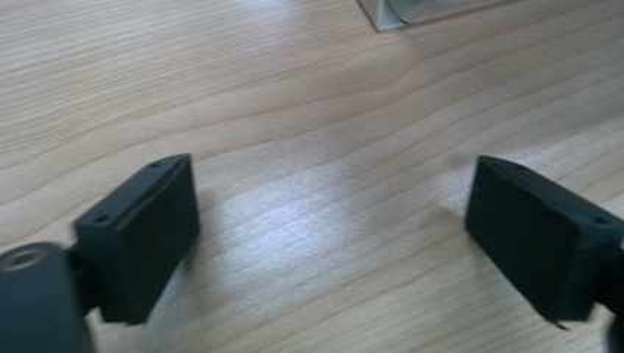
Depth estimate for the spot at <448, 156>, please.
around 11.2 cm
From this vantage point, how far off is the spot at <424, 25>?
around 13.8 cm
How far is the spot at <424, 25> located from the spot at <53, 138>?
around 15.2 cm
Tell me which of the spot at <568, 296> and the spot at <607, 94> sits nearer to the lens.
the spot at <568, 296>
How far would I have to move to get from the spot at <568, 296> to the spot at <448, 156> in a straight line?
around 5.9 cm
